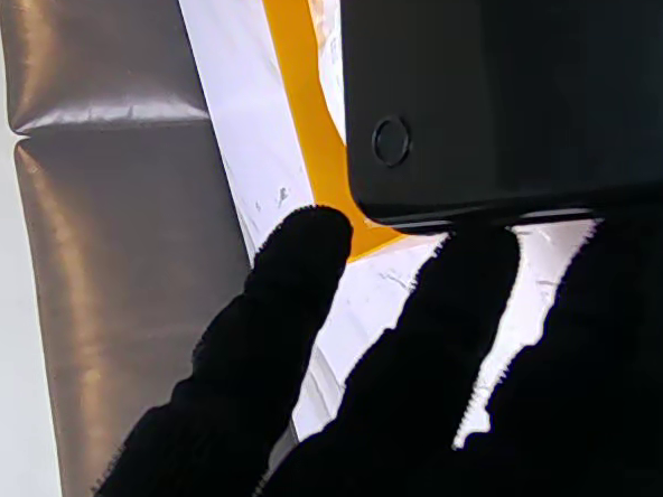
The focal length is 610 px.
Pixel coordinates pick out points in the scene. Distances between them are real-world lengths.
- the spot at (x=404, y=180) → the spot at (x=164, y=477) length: 0.070m
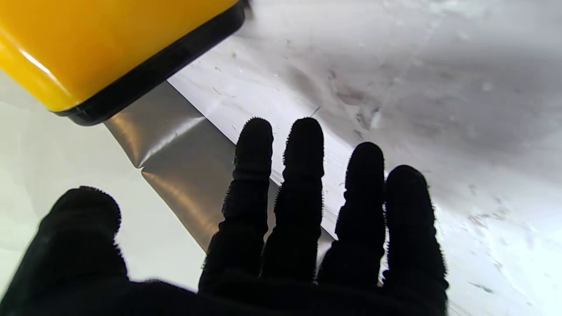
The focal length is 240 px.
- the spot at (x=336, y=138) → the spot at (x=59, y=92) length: 0.155m
